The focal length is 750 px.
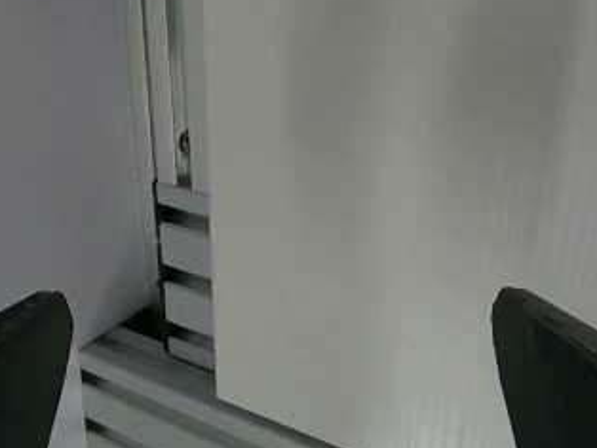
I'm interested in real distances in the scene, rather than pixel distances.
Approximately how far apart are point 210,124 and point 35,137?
0.08 metres

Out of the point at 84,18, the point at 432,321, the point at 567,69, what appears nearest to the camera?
the point at 567,69

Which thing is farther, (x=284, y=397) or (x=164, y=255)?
(x=164, y=255)

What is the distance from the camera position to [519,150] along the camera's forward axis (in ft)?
0.69

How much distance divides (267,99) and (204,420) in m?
0.15

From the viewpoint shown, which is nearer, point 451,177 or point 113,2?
point 451,177

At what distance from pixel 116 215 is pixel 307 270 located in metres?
0.12

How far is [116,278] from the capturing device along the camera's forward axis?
1.187 feet

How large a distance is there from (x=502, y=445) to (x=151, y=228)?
0.17 metres

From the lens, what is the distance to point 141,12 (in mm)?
298

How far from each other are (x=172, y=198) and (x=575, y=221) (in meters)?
0.17

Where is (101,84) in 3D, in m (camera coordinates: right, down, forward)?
(-0.086, -0.061, 0.320)

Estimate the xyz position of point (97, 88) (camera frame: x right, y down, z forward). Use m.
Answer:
(-0.087, -0.059, 0.319)

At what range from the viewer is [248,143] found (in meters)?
0.26

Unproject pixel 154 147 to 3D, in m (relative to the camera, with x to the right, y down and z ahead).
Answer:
(-0.063, -0.034, 0.321)

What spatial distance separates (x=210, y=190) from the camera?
277mm

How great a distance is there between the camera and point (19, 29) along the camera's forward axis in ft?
0.92

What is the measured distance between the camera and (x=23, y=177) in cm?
30.1

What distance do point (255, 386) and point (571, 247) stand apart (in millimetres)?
142

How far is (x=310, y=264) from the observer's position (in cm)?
26.4

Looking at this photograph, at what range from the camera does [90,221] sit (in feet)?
1.11

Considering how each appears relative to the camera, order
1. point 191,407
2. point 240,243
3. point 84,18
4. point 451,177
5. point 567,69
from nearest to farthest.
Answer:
1. point 567,69
2. point 451,177
3. point 240,243
4. point 84,18
5. point 191,407
